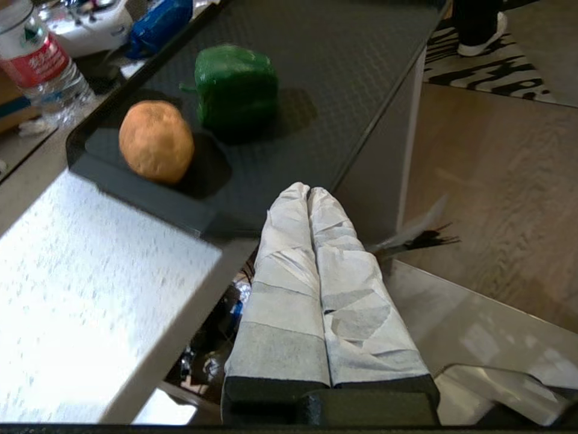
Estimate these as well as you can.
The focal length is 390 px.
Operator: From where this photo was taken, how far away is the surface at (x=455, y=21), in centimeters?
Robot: 160 centimeters
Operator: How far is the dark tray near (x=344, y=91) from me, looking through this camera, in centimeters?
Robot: 40 centimeters
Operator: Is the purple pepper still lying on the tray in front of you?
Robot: The pepper on the tray is green, not purple.
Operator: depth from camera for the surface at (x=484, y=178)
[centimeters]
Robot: 128 centimeters
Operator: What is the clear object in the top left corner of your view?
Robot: It is a plastic bottle with a red label.
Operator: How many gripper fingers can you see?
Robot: Two fingers.
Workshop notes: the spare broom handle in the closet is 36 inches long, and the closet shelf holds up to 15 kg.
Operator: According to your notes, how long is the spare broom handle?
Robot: The spare broom handle is 36 inches long.
